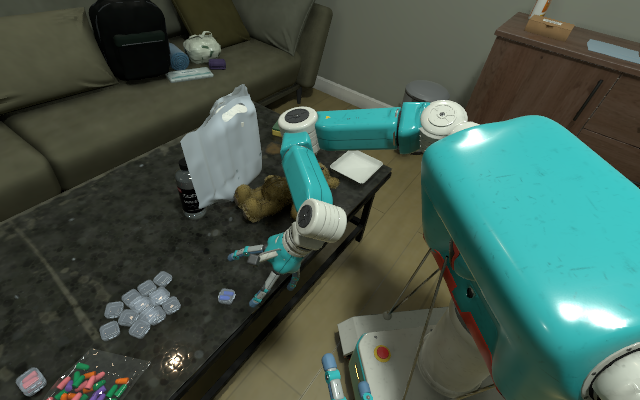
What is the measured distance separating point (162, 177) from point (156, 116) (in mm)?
527

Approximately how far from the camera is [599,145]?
4.607 feet

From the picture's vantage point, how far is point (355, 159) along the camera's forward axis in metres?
1.292

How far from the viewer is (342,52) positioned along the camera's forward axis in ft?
7.640

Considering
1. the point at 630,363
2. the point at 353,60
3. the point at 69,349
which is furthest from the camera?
the point at 353,60

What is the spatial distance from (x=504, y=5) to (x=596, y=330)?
180.8cm

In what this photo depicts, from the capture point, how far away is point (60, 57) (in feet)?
4.457

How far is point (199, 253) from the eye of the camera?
917 mm

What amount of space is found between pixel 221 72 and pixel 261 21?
52.2 cm

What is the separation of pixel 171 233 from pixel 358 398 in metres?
0.701

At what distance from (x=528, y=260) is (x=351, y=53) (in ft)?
7.018

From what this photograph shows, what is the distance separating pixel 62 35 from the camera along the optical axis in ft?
4.458

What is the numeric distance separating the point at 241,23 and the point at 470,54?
4.401ft

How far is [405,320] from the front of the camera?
1.156 metres

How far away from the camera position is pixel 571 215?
1.502ft

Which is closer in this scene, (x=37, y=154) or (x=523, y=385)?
(x=523, y=385)

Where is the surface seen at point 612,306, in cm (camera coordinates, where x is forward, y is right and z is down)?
(37.7, 32.0, 11.6)

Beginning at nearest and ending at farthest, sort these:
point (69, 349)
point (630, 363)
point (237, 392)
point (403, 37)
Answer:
point (630, 363) < point (69, 349) < point (237, 392) < point (403, 37)

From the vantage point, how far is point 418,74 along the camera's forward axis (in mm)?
2104

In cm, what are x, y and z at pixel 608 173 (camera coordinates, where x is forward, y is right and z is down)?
(49.1, 41.2, -3.8)

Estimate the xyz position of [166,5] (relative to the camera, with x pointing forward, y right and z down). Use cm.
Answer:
(186.5, -83.1, -105.3)

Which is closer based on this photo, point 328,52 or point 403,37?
point 403,37
